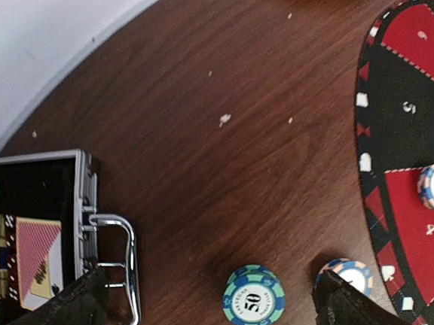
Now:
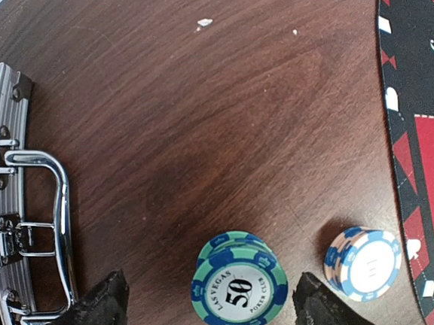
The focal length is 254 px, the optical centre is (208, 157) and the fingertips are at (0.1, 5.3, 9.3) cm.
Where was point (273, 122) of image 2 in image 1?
[274, 191]
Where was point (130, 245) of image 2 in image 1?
[180, 276]
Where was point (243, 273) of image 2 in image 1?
[255, 289]
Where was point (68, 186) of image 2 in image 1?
[136, 239]
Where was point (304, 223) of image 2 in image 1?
[298, 258]
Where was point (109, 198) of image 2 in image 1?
[165, 246]
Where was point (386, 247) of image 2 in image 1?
[358, 272]
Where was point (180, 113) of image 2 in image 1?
[212, 188]
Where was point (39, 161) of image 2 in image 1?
[114, 222]
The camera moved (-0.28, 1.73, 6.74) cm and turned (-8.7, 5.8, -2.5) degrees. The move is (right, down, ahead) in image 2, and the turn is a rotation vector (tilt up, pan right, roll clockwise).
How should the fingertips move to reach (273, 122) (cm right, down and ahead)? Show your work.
Match in image 1: (274, 191)
Lens distortion: too large to triangulate
Depth by eye ≈ 13.1 cm
Right of the camera = (x − centre x) × depth / focal length = (273 − 208) × 13.1 / 254 = 3.4 cm
Down from the camera = (y − centre y) × depth / focal length = (122 − 157) × 13.1 / 254 = -1.8 cm
From the fingertips = (right, down, depth) − fingertips = (3.4, -1.8, 13.1) − (0.1, 5.3, 9.3) = (3.3, -7.1, 3.8) cm
If I closed now, would that point be between the fingertips? no
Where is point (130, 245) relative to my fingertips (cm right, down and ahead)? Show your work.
Match in image 1: (180, 276)
Lens distortion: too large to triangulate
Depth by eye ≈ 12.7 cm
Right of the camera ≈ -4.2 cm
Down from the camera ≈ 4.8 cm
From the fingertips = (right, down, depth) − fingertips = (-4.2, 4.8, 12.7) − (0.1, 5.3, 9.3) = (-4.3, -0.5, 3.4) cm
If I closed now, would that point be between the fingertips? no
